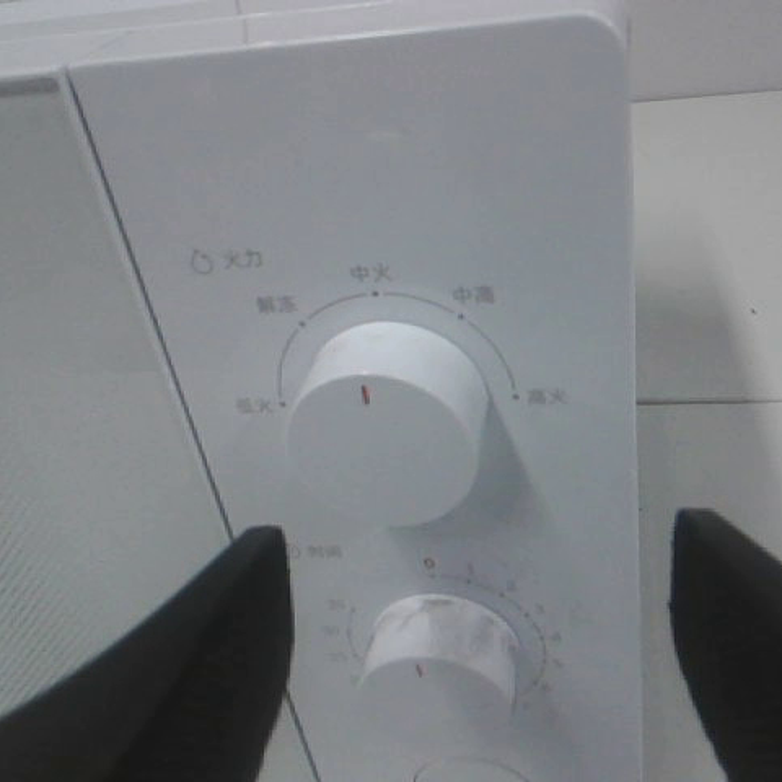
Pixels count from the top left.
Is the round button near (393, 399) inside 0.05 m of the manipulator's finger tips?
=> Yep
